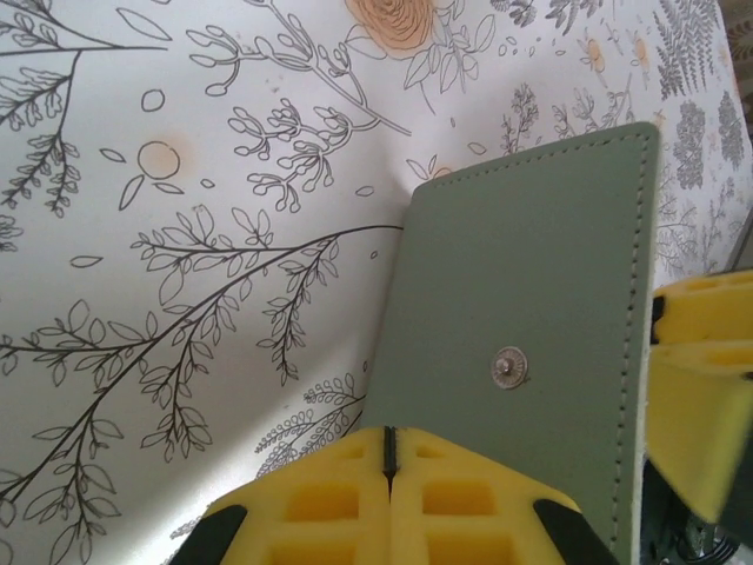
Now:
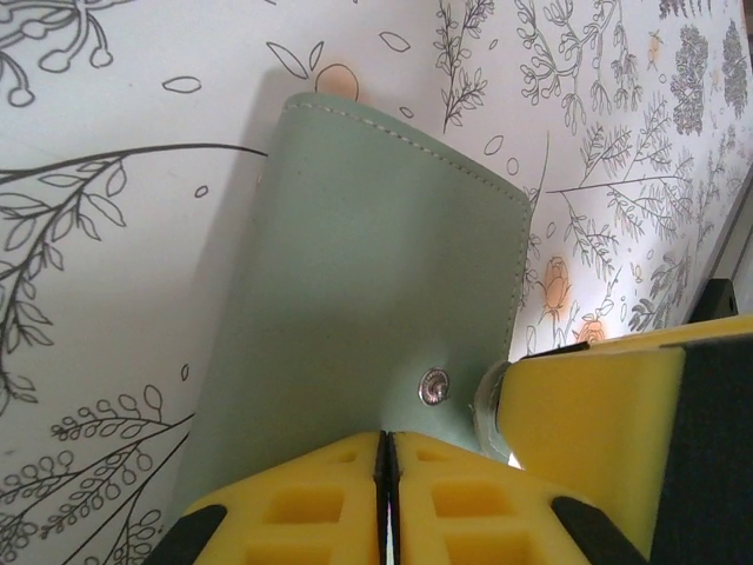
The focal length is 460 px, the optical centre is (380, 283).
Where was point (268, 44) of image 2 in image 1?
[407, 160]
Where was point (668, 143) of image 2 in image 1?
[674, 197]
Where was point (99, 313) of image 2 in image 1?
[325, 328]
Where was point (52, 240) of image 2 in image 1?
[306, 286]
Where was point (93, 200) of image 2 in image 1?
[324, 262]
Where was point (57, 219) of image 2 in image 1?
[308, 274]
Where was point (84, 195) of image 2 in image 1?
[320, 260]
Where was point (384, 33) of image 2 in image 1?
[470, 144]
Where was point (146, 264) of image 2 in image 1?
[347, 299]
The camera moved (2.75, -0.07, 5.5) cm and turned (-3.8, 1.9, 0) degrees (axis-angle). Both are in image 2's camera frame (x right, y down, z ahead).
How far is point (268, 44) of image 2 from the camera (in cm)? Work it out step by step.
Same point in image 1: (407, 160)
Lens distortion: small
With the camera's turn undone = (407, 160) rotated by (3.8, -1.9, 0) degrees = (392, 127)
Parallax in x = 392 - 268 = 124 px
Pixels from centre = 392 - 380 = 12 px
Depth = (focal length · move right - pixels from centre · move ahead) / parallax = (460 · 2.75 - 12 · 5.5) / 124 = (1265 - 66) / 124 = 1199 / 124 = 9.7 cm
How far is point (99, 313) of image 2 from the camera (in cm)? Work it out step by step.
Same point in image 1: (325, 328)
Lens distortion: small
With the camera's turn undone = (325, 328) rotated by (3.8, -1.9, 0) degrees = (310, 297)
Parallax in x = 310 - 99 = 211 px
Pixels from centre = 310 - 380 = -70 px
Depth = (focal length · move right - pixels from centre · move ahead) / parallax = (460 · 2.75 - (-70) · 5.5) / 211 = (1265 - (-385)) / 211 = 1650 / 211 = 7.8 cm
